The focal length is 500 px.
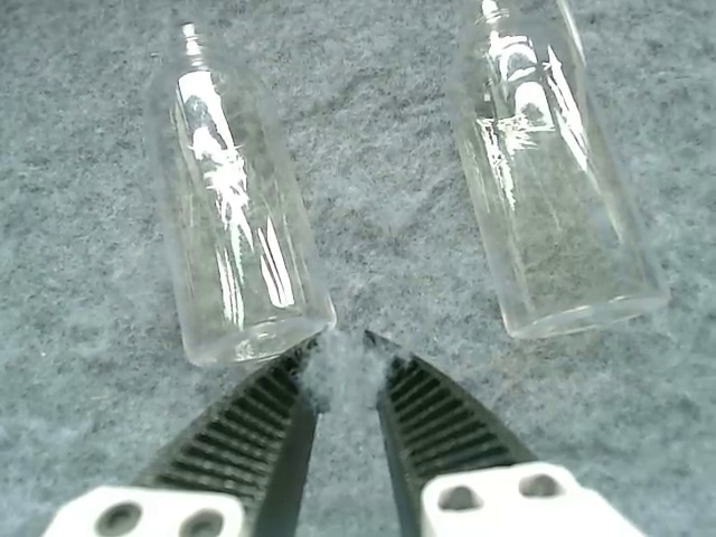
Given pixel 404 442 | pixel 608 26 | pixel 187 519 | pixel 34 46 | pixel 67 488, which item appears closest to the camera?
pixel 187 519

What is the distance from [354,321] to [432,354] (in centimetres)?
2.7

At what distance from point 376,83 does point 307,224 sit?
62 millimetres

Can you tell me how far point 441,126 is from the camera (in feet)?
0.597

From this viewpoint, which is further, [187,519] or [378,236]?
[378,236]

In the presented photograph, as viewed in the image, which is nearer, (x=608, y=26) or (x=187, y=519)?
(x=187, y=519)

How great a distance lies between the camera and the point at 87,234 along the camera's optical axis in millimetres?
181

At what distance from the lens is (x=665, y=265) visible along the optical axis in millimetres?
159

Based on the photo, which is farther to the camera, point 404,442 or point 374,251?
point 374,251

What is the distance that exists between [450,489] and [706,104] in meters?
0.171

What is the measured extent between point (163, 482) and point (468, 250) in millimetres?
115

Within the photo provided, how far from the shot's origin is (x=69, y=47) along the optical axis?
210mm

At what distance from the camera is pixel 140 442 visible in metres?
0.156

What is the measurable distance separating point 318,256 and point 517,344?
0.228ft

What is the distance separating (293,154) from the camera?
18.4 cm

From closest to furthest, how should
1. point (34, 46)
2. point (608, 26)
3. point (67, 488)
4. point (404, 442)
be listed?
point (404, 442) < point (67, 488) < point (608, 26) < point (34, 46)

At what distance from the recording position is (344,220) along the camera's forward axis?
0.173 m

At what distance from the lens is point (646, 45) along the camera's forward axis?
18.5 centimetres

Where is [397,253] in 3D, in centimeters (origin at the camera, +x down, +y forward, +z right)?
(-0.5, 16.8, 1.4)

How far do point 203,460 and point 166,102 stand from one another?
0.110 m

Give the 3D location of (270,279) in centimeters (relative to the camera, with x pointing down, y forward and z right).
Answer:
(0.3, 13.9, -2.4)

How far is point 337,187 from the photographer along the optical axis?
0.583 ft

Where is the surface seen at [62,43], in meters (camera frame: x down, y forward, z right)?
(-0.094, 0.211, -0.123)
